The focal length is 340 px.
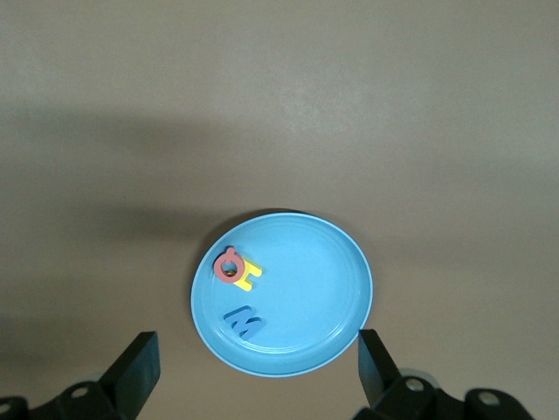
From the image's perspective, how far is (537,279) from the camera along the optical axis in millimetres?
425

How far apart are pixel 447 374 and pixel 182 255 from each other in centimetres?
38.0

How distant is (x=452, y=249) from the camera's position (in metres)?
0.400

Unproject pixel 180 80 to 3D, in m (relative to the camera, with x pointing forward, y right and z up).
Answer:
(0.319, -0.096, 0.124)

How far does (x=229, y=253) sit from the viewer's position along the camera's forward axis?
1.155 ft

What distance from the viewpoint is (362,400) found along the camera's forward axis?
1.453ft

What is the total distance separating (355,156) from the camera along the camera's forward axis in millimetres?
357

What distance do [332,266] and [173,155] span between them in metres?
0.208

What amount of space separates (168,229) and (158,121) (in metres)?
0.110

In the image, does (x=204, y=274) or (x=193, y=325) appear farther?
(x=193, y=325)

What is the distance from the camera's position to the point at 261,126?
338 millimetres

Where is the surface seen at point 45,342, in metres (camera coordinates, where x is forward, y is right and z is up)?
(0.371, -0.261, -0.145)

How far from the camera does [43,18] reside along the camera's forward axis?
0.294 metres

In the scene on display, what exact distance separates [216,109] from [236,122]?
0.023 meters

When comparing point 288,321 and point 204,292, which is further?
point 288,321

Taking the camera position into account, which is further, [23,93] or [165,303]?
[165,303]

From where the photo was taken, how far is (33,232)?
339mm
